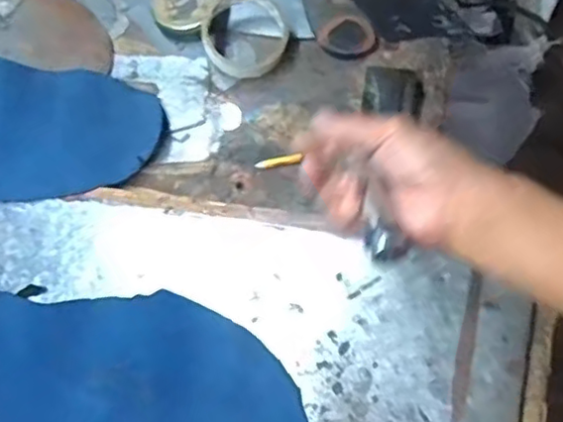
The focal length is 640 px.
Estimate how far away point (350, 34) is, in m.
0.654
